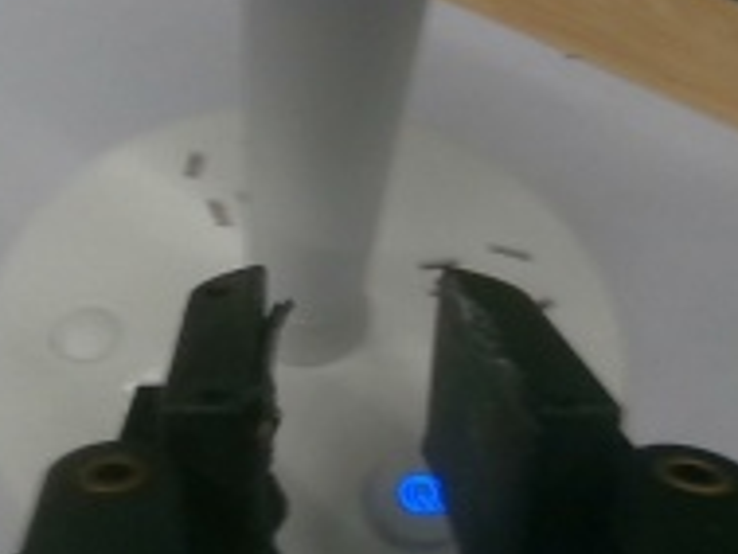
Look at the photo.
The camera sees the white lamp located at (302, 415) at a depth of 13.8 cm.
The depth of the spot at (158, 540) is 6.2 cm.
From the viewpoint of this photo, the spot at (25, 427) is 13.1 cm away.
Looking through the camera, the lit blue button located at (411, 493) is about 13.2 cm away.
